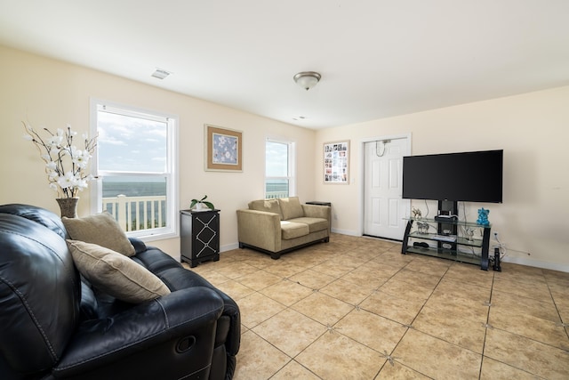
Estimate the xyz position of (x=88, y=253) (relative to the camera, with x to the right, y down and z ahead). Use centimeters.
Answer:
(-91, 29, 113)

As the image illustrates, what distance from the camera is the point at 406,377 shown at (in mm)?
1459

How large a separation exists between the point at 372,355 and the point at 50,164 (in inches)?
124

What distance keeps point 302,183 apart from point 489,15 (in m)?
4.05

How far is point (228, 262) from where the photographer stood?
11.5ft

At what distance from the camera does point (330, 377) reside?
146 cm

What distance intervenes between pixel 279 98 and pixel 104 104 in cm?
220

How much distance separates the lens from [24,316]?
73 centimetres

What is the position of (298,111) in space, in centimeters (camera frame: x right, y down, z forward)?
(24, -137, 428)

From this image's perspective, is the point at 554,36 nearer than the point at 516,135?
Yes

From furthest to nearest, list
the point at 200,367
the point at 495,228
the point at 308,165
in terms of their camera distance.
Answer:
the point at 308,165 → the point at 495,228 → the point at 200,367

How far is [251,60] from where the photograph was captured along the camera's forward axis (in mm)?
2543

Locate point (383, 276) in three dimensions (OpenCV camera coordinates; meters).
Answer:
(1.22, 1.06, 2.99)

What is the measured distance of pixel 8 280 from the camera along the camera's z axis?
0.72 metres

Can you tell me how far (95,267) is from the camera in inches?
42.7

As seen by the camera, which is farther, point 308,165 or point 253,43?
point 308,165

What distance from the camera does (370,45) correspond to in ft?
7.38

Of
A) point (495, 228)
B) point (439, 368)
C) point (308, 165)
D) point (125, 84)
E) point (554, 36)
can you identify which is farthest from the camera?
point (308, 165)

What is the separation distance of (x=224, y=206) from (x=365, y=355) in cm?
297

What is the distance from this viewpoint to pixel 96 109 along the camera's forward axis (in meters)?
2.81

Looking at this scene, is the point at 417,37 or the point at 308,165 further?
the point at 308,165

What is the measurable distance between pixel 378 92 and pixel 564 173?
8.49ft

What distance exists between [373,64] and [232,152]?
249 centimetres
